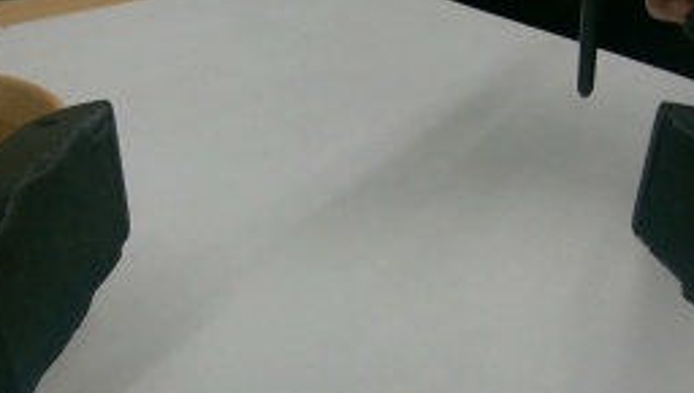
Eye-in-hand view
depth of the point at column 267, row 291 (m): 0.243
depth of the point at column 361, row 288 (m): 0.254
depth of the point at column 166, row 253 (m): 0.252
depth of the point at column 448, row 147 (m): 0.366
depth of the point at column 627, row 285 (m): 0.284
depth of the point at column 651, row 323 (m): 0.264
